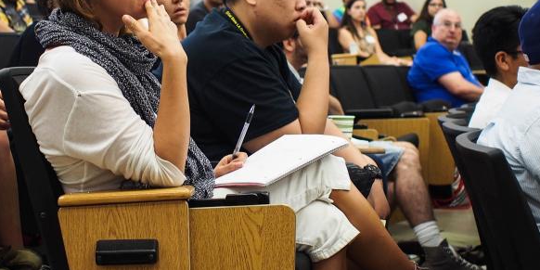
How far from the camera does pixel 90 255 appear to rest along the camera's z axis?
154cm

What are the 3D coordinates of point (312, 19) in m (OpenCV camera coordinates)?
(0.14, -0.37, 2.70)

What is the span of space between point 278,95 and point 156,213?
87cm

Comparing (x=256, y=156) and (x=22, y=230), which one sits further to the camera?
(x=22, y=230)

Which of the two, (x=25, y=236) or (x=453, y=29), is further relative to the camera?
(x=453, y=29)

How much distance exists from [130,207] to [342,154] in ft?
4.00

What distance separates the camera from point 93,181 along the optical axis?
1.61 metres

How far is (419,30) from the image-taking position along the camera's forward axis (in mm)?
8815

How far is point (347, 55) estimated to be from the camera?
703 cm

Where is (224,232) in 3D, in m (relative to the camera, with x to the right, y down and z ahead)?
(-0.09, 0.18, 1.60)

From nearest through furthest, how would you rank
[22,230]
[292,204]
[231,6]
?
[292,204], [231,6], [22,230]

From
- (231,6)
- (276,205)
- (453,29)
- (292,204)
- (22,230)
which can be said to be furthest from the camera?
(453,29)

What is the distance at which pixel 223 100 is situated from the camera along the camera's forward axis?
7.51ft

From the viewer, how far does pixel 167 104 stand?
1571mm

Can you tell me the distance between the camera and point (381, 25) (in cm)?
959

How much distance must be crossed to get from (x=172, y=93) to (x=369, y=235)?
0.71 metres

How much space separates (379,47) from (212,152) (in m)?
6.27

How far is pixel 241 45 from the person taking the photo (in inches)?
92.6

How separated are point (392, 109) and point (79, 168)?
10.2ft

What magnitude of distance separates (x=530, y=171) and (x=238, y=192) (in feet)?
2.01

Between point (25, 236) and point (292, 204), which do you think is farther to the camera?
point (25, 236)

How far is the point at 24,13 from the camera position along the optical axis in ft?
16.5

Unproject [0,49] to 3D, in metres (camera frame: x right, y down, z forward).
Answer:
(-1.22, -0.39, 3.75)
